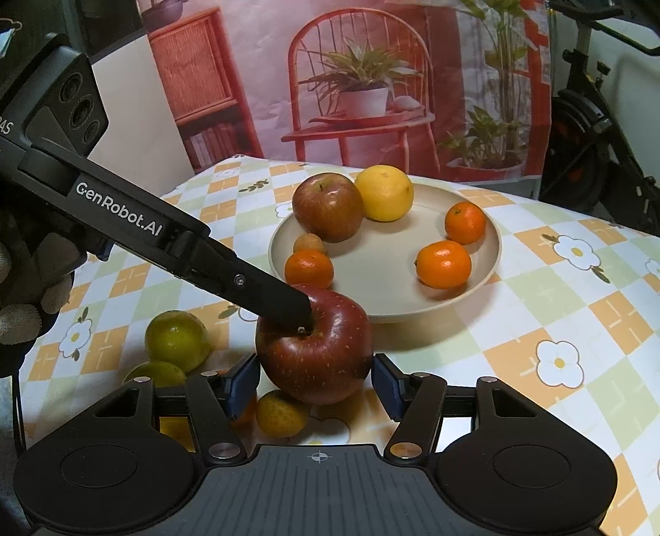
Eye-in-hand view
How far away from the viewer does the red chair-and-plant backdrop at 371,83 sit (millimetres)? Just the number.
702

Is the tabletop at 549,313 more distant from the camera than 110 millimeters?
yes

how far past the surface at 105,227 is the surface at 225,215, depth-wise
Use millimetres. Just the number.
313

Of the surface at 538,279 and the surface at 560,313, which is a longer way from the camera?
surface at 538,279

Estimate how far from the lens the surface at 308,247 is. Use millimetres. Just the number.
252

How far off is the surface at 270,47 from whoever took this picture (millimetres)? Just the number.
608

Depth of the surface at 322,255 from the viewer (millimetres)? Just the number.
230

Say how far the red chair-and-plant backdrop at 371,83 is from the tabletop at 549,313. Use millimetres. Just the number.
783

